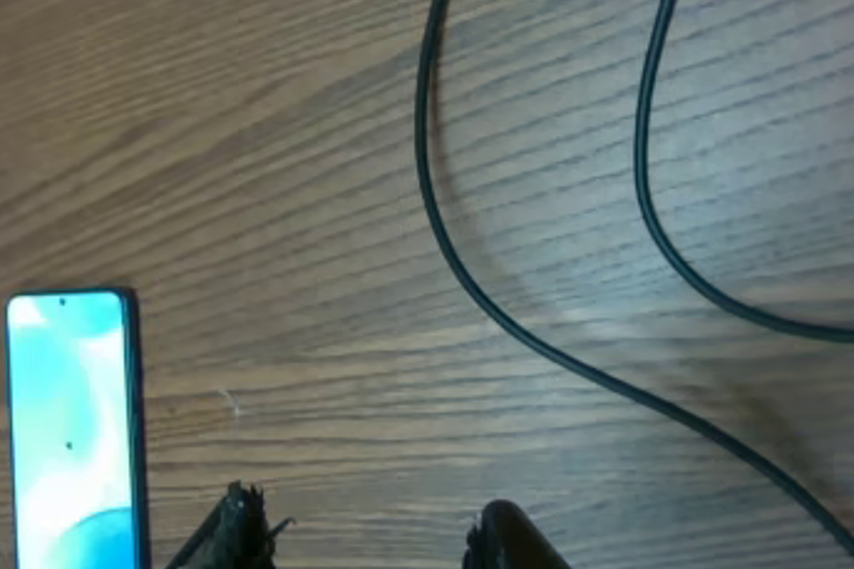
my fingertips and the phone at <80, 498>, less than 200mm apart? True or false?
false

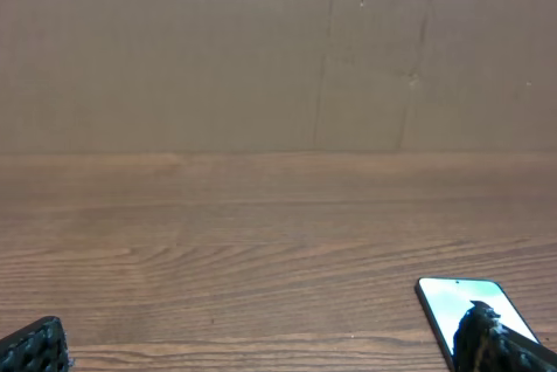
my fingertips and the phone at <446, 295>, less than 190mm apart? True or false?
false

